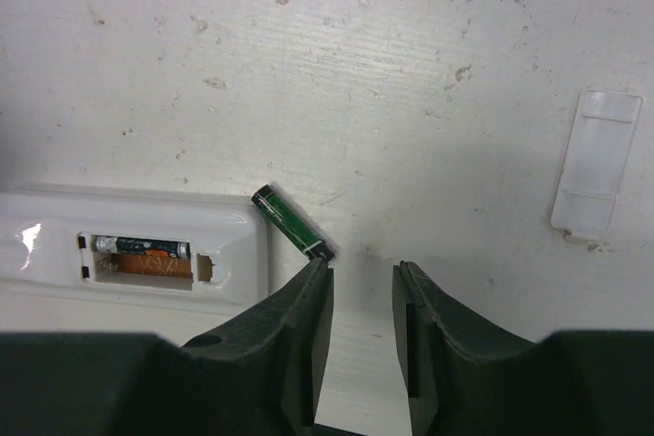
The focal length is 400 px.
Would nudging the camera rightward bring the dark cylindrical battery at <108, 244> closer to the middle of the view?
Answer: no
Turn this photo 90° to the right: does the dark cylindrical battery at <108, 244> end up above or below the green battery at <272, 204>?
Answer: above
